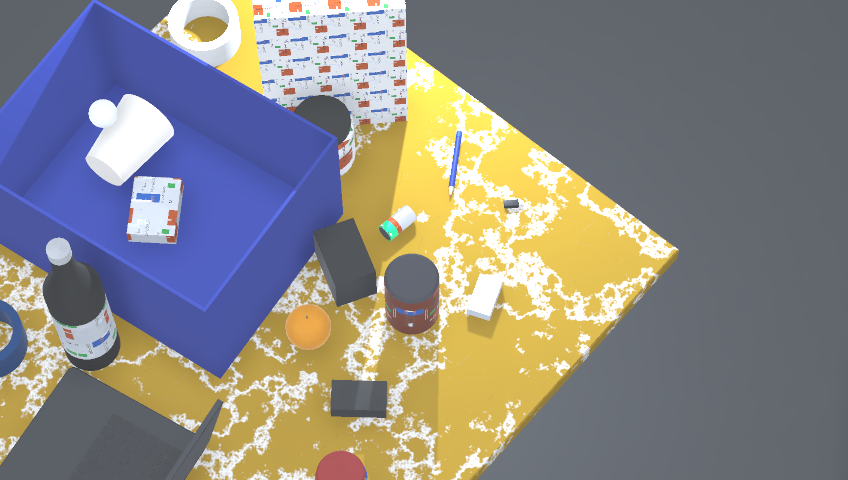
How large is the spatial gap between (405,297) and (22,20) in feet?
5.18

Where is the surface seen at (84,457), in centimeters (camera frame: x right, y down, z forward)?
(-45.1, 28.9, 274.6)

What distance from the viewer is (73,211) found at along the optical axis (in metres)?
2.92

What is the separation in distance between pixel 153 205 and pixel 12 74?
119.2 centimetres

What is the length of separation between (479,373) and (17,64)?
5.074 feet

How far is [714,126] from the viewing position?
3.93 metres

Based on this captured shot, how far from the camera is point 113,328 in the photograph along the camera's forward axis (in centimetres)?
277.0

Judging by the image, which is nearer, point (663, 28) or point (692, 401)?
point (692, 401)

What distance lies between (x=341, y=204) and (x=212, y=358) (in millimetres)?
299

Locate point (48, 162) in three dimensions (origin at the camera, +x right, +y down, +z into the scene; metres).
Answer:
(-0.535, -0.110, 2.948)

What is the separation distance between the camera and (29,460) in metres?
2.75

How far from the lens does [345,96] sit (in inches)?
114.56

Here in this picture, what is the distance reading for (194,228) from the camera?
290.8 cm

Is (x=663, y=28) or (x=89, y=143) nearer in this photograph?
(x=89, y=143)

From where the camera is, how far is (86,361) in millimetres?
2786

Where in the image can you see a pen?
(455, 161)

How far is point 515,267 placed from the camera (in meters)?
2.88

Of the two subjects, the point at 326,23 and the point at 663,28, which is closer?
the point at 326,23
